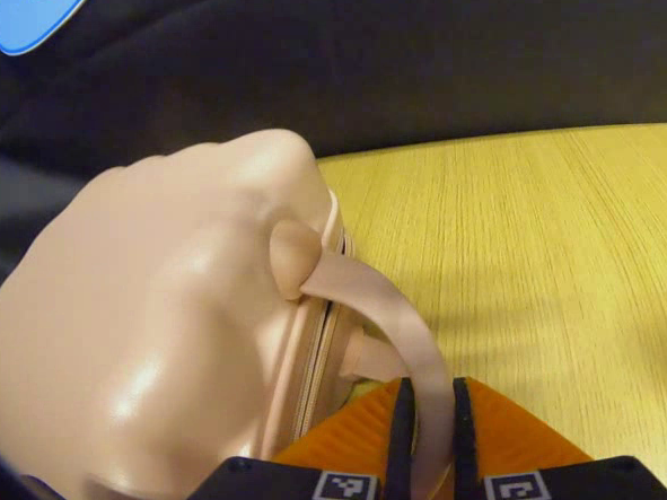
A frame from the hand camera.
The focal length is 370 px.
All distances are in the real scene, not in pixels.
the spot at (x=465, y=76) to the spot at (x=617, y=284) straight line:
10.9 inches
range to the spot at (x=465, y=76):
12.7 inches
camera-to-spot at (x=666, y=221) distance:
8.0 inches
